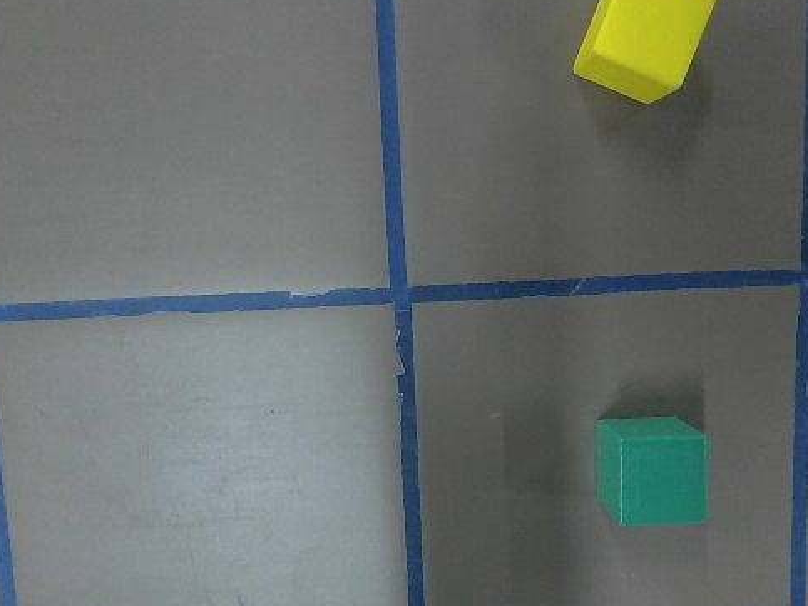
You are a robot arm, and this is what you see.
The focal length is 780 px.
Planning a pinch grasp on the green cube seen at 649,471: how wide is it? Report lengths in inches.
~2.5 inches
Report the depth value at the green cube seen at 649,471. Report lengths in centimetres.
~41.6 centimetres
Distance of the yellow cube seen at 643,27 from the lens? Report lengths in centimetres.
~38.5 centimetres
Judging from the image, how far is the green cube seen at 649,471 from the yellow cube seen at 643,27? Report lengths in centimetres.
~22.7 centimetres
